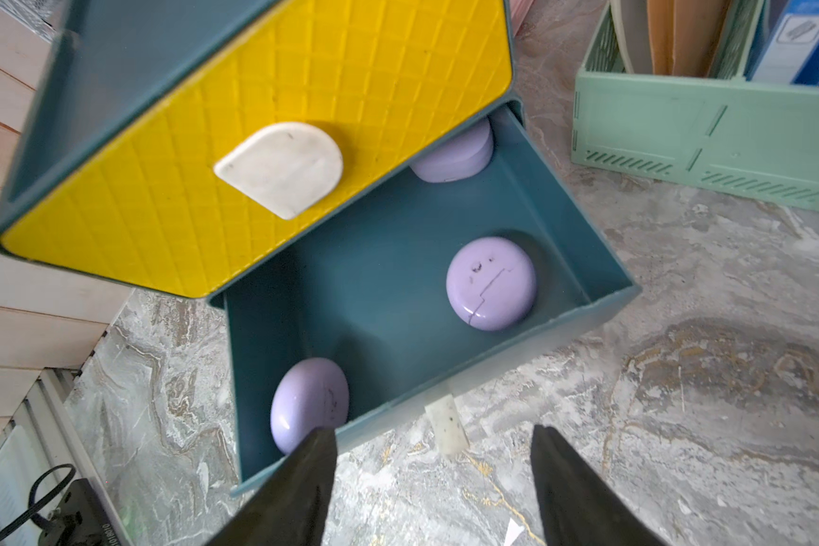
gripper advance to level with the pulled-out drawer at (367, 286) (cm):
12.1
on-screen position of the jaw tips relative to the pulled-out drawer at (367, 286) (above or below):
below
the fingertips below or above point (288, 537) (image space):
above
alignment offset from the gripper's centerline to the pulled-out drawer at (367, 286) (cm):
left: 4.8 and down: 2.1
